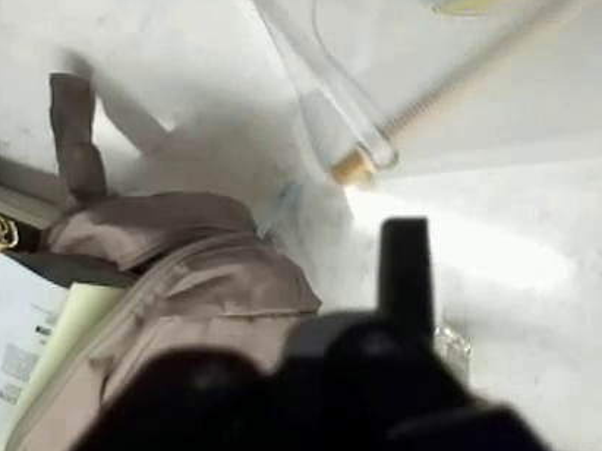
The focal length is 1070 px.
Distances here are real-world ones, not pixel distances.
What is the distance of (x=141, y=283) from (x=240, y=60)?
7.10 inches

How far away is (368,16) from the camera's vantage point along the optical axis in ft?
2.15

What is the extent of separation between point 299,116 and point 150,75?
9.8 cm

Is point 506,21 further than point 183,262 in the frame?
Yes

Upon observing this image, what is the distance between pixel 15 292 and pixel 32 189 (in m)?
0.10

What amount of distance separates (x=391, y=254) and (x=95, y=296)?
0.45 m

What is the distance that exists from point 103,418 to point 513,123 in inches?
22.65

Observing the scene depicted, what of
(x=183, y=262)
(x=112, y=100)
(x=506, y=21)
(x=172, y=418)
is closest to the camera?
(x=172, y=418)

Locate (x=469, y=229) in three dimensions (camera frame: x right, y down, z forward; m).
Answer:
(0.109, 0.002, 0.688)

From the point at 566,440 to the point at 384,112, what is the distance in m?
0.26

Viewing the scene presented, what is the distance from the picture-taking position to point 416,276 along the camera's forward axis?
0.471 feet

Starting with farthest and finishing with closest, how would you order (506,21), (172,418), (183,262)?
(506,21), (183,262), (172,418)

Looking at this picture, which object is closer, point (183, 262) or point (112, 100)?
point (183, 262)

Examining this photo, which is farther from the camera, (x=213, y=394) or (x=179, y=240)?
(x=179, y=240)

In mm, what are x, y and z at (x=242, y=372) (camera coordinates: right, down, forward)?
(-6, 16, 120)

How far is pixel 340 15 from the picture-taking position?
0.66 meters

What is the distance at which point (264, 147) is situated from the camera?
69.1 cm

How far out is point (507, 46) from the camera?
2.100 ft

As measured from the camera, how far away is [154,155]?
704 mm

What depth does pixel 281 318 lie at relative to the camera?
59.6 centimetres

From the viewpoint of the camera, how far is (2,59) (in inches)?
27.51

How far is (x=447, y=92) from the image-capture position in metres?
0.66

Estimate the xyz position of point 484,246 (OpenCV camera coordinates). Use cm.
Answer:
(11.9, 1.4, 69.1)
